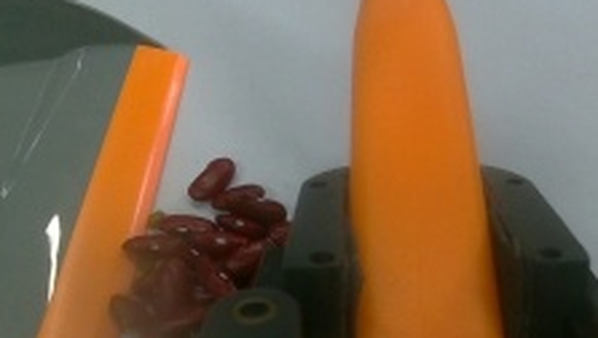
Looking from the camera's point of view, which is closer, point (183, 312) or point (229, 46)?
point (183, 312)

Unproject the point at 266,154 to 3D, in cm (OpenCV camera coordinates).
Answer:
(-0.9, -0.4, 18.1)

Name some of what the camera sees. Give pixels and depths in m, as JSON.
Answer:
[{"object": "handle", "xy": [416, 210], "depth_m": 0.091}, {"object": "orange lip", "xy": [105, 250], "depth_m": 0.161}, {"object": "beans", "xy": [197, 250], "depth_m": 0.157}]

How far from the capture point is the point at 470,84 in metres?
0.20

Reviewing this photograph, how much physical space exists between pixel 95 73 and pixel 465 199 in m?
0.15

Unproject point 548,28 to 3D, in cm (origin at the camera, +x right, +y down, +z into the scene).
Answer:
(9.4, -5.3, 21.2)

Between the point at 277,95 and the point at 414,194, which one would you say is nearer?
the point at 414,194

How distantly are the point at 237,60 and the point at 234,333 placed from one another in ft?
0.49

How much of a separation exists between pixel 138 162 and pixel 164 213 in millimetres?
19

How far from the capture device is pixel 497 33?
0.21m

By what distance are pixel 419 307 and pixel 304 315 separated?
17mm

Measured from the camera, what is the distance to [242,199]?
167 millimetres

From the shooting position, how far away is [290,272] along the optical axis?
7.8 cm

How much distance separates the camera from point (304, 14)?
0.22 meters

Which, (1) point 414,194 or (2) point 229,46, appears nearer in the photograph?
(1) point 414,194

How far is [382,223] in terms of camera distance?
9.2cm

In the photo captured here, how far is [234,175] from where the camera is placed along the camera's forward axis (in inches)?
6.97

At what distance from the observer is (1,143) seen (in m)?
0.19
